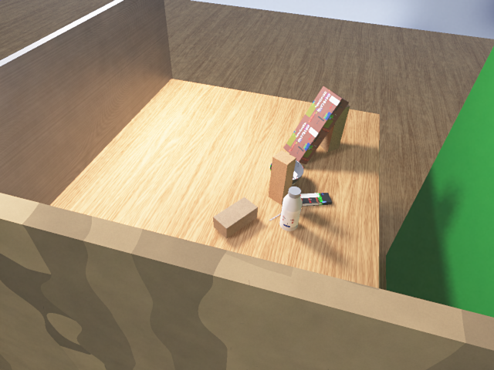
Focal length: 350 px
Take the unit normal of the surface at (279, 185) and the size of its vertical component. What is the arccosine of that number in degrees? 90°
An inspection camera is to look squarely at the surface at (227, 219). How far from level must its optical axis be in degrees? 90°
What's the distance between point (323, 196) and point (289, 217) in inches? 6.6 inches
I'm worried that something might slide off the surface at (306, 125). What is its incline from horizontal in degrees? 58°
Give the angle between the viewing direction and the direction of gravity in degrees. 47°
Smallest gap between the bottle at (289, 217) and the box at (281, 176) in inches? 1.9 inches
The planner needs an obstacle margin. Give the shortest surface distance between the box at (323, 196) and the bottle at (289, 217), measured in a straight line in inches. 2.0 inches
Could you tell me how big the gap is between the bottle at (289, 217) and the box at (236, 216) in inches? 2.5 inches
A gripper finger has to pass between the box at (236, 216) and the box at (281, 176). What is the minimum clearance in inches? 3.1 inches
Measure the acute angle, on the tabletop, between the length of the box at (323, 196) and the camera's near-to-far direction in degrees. 81°
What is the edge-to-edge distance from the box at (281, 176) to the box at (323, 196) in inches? 0.8 inches
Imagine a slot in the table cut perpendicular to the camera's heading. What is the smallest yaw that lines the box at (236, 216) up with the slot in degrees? 44°
